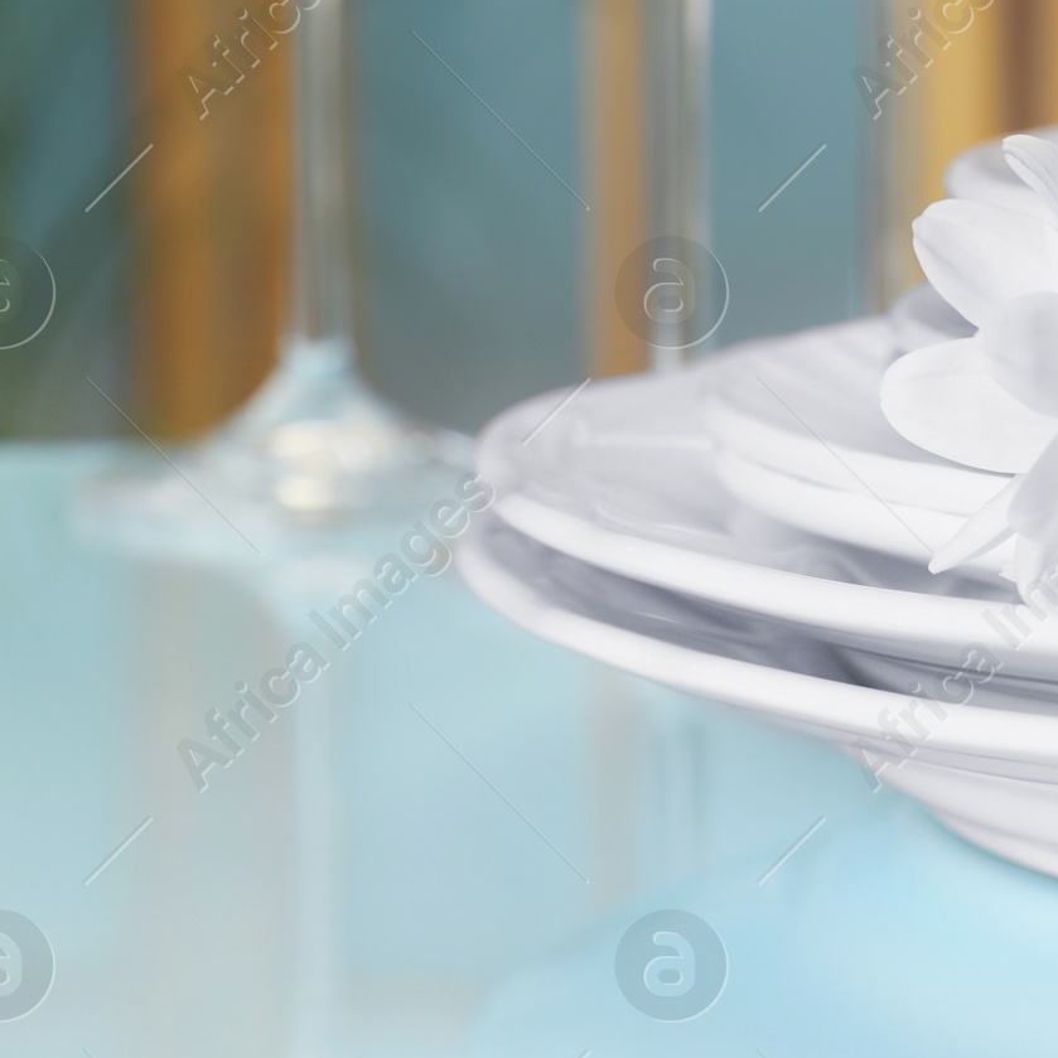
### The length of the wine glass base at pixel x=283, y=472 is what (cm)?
~6.0 centimeters

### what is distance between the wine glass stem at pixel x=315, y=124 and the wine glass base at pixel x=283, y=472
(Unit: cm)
~8.7 centimeters

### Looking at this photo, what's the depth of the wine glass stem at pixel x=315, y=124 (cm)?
~86.0 centimeters

